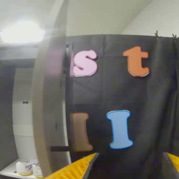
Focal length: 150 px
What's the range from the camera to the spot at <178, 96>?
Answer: Around 34.5 inches
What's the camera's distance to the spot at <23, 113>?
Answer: Around 30.4 inches
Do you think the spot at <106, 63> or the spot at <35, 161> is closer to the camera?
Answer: The spot at <35, 161>
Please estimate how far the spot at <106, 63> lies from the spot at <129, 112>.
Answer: Around 17.5 inches
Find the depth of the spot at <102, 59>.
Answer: Around 42.3 inches
